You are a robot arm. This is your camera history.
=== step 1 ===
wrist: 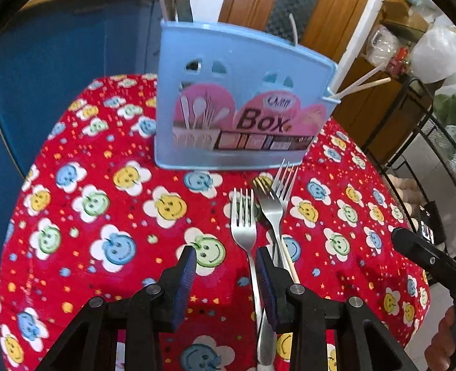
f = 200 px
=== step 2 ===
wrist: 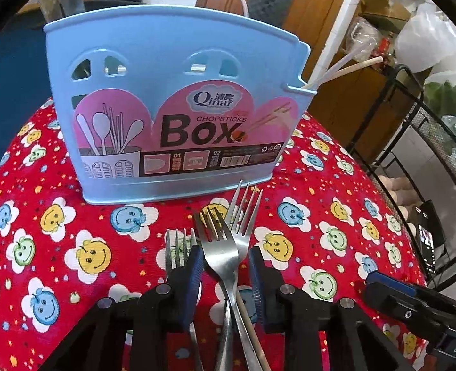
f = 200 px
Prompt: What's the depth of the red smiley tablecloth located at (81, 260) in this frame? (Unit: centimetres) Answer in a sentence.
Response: The red smiley tablecloth located at (81, 260) sits 10.6 centimetres from the camera.

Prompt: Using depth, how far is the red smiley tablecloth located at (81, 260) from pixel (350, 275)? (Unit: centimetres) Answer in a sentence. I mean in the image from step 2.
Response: The red smiley tablecloth located at (81, 260) and pixel (350, 275) sit about 23.2 centimetres from each other.

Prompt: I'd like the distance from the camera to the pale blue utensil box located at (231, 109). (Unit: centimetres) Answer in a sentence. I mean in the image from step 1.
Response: The distance from the camera to the pale blue utensil box located at (231, 109) is 15.8 centimetres.

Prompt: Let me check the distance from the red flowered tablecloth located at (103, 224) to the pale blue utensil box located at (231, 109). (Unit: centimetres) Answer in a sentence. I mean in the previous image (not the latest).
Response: Measured point to point, the red flowered tablecloth located at (103, 224) and the pale blue utensil box located at (231, 109) are 14.8 centimetres apart.

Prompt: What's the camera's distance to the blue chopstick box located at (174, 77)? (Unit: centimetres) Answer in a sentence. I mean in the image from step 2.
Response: The distance between the lens and the blue chopstick box located at (174, 77) is 9.0 centimetres.

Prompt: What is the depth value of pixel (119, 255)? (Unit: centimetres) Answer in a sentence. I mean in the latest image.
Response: Judging by eye, pixel (119, 255) is 11.9 centimetres from the camera.

